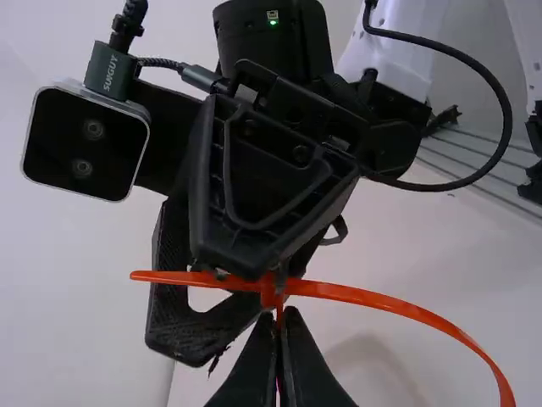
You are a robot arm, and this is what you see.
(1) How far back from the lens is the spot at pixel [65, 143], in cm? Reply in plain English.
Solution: The range from the camera to the spot at pixel [65, 143] is 13.6 centimeters.
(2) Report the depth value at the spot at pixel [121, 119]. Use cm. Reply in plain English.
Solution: The distance between the lens and the spot at pixel [121, 119] is 14.0 centimeters.
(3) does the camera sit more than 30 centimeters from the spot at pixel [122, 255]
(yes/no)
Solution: yes
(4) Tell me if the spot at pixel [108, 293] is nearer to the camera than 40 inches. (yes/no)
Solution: yes
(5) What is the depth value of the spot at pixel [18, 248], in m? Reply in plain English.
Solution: The distance from the camera to the spot at pixel [18, 248] is 0.495 meters.
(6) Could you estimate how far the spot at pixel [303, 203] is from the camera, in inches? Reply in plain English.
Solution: In this image, the depth of the spot at pixel [303, 203] is roughly 3.8 inches.
